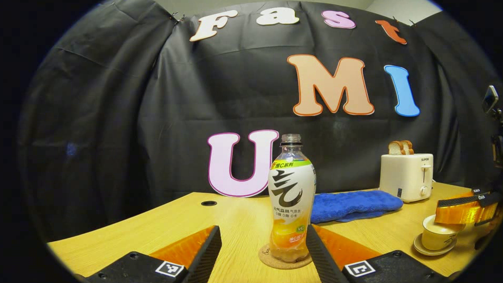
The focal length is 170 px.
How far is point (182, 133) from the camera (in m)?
0.708
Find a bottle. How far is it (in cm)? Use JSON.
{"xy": [292, 177], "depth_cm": 19.2}
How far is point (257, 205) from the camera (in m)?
0.536
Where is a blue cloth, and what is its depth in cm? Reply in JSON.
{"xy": [346, 207], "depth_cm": 36.3}
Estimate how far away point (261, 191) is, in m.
0.641
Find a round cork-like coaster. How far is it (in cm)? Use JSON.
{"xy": [268, 259], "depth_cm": 21.9}
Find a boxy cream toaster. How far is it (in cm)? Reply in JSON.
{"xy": [404, 168], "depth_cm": 40.4}
